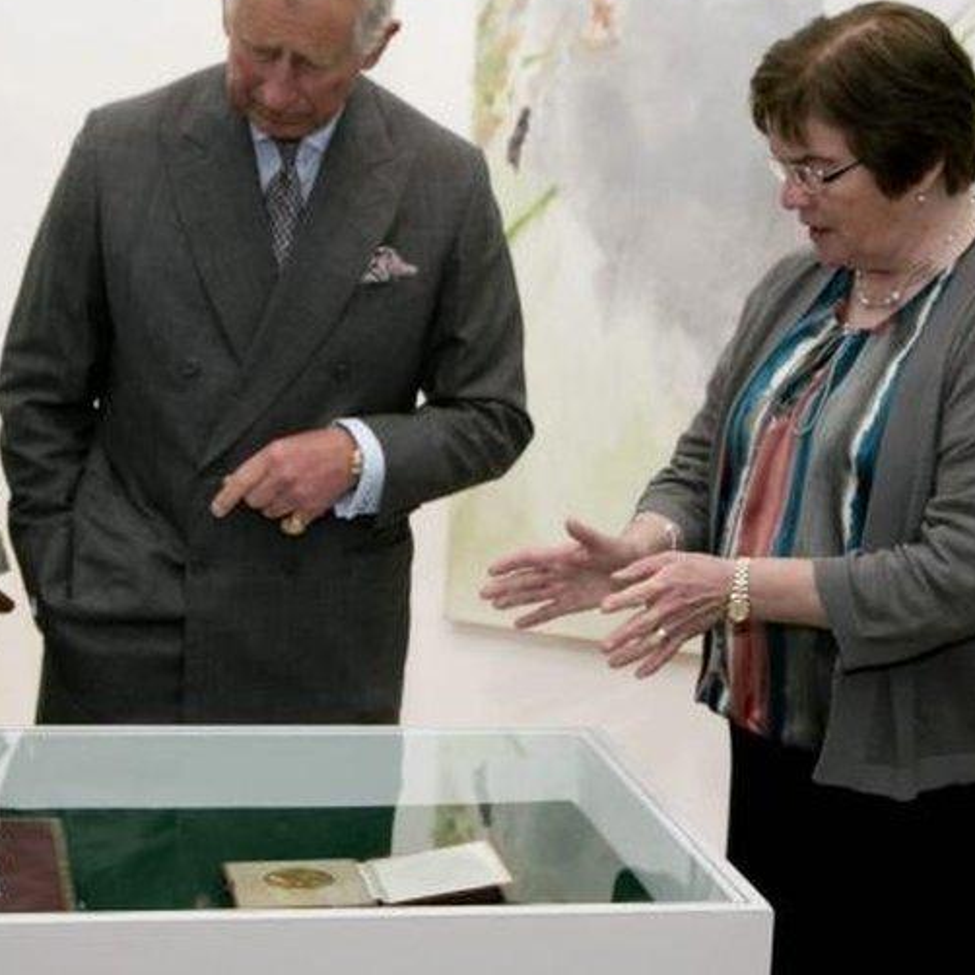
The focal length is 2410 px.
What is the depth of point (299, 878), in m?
2.156
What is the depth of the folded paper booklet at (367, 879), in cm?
215.2
